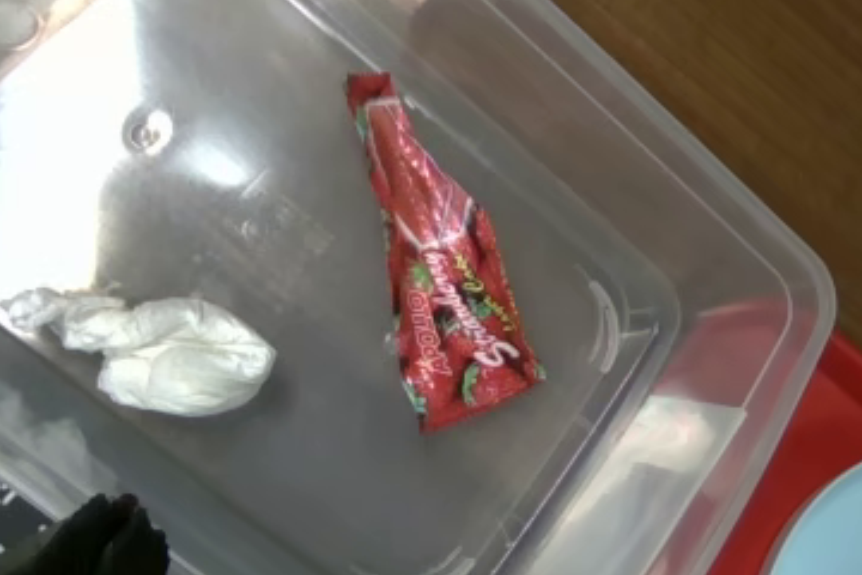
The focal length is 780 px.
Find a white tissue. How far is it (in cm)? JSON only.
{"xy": [185, 355], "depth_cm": 24.7}
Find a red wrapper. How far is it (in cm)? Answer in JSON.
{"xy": [463, 346], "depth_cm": 29.6}
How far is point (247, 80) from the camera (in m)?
0.30
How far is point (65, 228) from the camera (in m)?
0.27
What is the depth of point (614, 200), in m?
0.31
